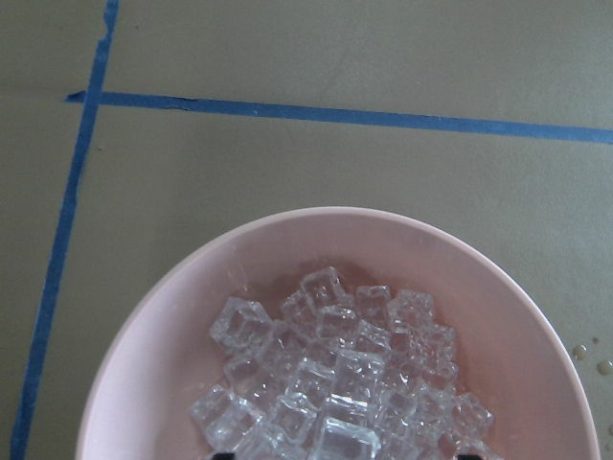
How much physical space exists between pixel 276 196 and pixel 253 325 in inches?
3.61

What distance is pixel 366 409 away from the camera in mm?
222

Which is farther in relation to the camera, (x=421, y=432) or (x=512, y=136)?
(x=512, y=136)

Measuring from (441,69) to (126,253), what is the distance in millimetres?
251

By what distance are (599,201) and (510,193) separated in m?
0.06

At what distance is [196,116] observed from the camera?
0.31m

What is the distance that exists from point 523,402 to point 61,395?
10.10 inches

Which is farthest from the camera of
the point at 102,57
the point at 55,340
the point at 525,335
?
the point at 102,57

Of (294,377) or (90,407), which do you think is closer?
(90,407)

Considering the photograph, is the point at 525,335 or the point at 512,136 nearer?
the point at 525,335

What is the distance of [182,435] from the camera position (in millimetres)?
234

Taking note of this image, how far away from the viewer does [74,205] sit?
11.49 inches

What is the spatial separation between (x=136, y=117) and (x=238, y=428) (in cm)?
21.3

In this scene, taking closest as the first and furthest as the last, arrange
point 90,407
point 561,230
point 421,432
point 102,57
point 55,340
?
point 90,407 → point 421,432 → point 55,340 → point 561,230 → point 102,57

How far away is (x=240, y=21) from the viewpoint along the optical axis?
1.062ft

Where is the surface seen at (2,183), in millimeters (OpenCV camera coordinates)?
(-204, -30, 294)

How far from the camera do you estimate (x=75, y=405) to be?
26.5 cm

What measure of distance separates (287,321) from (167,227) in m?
0.11

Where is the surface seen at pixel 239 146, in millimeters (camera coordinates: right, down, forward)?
(-46, -56, 302)

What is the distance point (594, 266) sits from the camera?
0.949 feet

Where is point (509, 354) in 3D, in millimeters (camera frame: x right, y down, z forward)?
(95, 59, 208)

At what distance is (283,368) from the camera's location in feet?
0.76

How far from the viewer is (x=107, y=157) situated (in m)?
0.30
